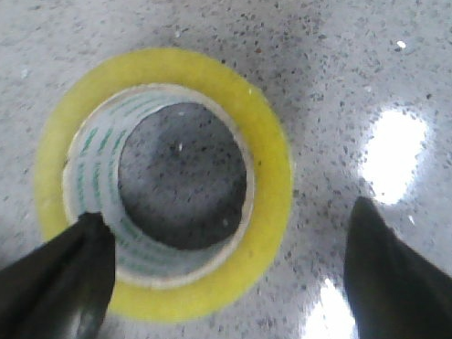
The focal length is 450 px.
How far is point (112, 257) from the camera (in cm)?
10.8
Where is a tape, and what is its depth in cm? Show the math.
Pixel: (194, 291)
Opposite edges: (76, 83), (257, 277)
Size in the image = √((257 − 76)² + (277 − 83)²) = 265 px
True size ≈ 11.0 cm
Distance from the camera = focal length × true size / size in the image = 450 × 11.0 / 265 = 18.7 cm
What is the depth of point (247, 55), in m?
0.225
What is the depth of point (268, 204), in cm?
17.6
